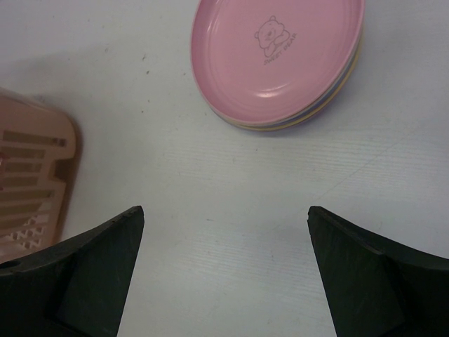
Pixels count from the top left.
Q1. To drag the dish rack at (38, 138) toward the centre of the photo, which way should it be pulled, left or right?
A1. right

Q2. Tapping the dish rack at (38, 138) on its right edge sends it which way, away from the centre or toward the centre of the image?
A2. away from the centre

